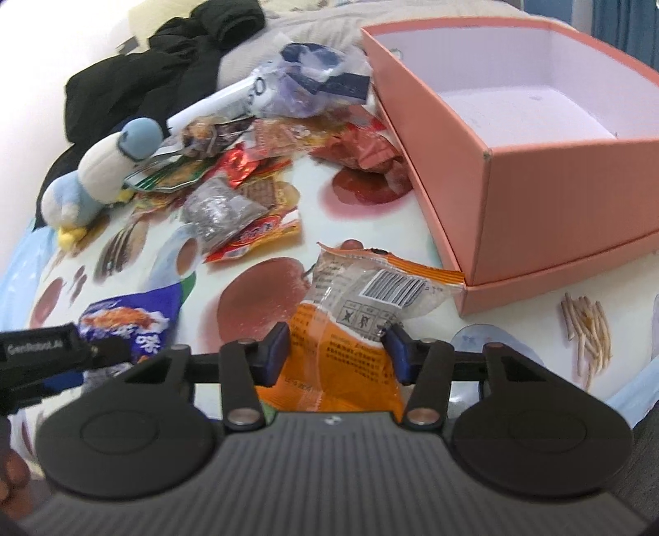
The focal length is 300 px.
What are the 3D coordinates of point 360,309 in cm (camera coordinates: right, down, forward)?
(1.1, 2.2, 12.3)

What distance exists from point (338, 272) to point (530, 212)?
0.301 feet

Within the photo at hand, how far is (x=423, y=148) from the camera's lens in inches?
7.49

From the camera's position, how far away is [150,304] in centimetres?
22.6

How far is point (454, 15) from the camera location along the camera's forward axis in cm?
51.2

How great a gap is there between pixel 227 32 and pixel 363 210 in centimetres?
59.3

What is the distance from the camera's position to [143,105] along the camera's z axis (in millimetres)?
493

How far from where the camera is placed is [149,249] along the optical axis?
31.4 centimetres

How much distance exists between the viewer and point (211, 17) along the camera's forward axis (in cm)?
54.6

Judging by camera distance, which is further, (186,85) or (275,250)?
(186,85)

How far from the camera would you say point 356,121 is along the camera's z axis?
370 mm

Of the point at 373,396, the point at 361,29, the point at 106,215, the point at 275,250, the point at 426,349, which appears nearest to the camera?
the point at 426,349

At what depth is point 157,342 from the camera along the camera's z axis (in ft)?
0.653

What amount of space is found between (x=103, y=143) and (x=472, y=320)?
509 mm

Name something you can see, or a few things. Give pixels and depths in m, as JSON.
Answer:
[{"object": "open pink cardboard box", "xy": [536, 190], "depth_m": 0.105}]

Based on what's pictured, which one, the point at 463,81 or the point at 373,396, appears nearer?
the point at 373,396

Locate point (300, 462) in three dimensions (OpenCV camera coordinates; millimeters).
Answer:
(-6, 36, 44)

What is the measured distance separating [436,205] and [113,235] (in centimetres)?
42.4
